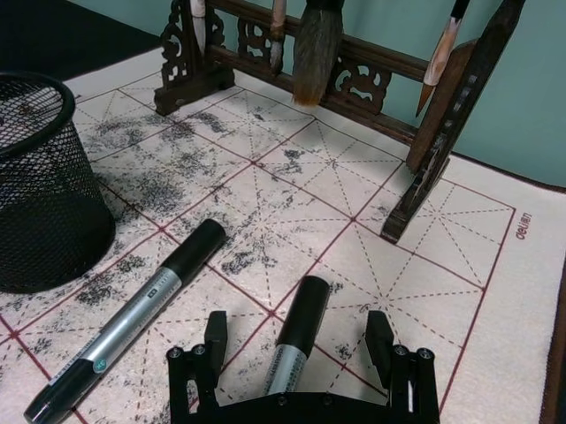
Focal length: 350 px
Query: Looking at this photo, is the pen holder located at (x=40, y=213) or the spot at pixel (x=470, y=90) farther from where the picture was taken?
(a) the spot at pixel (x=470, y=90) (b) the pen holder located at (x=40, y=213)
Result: (a) the spot at pixel (x=470, y=90)
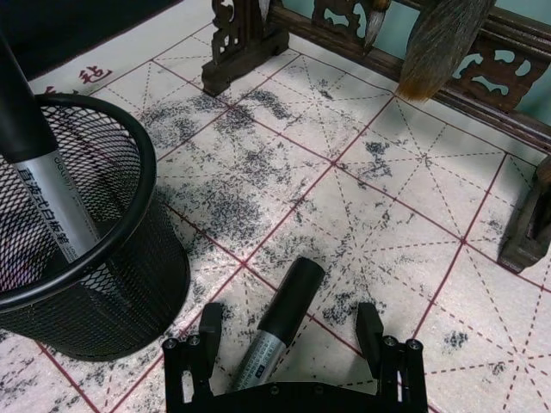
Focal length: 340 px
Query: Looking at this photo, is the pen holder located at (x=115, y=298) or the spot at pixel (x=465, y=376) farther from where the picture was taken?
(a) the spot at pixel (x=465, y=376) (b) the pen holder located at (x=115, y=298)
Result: (a) the spot at pixel (x=465, y=376)
